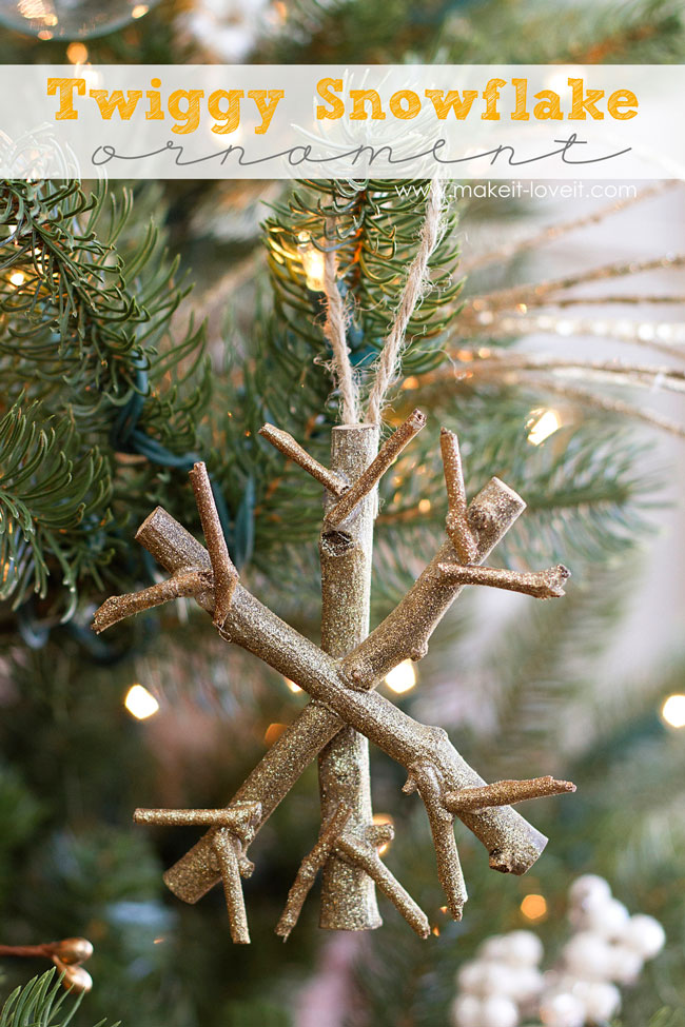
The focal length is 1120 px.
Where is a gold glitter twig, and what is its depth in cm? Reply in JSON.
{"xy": [339, 639], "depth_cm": 23.0}
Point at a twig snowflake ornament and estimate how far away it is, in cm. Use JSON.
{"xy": [351, 664], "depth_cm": 22.2}
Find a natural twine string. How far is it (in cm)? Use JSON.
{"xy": [407, 301], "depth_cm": 22.3}
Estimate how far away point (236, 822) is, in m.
0.220
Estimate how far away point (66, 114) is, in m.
0.272
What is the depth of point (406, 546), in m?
0.292
